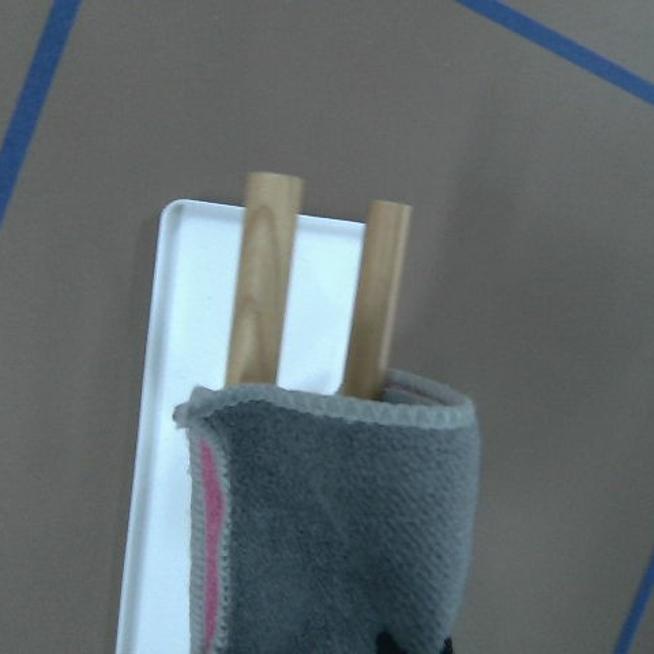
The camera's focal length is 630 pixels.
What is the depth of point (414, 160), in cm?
29.4
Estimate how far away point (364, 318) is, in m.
0.156
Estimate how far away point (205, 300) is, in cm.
28.0
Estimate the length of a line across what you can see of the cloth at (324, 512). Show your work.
Actual size ≈ 6.5 cm
Edges: (192, 512), (473, 512)
Size in the image = 473 - 192 = 281 px
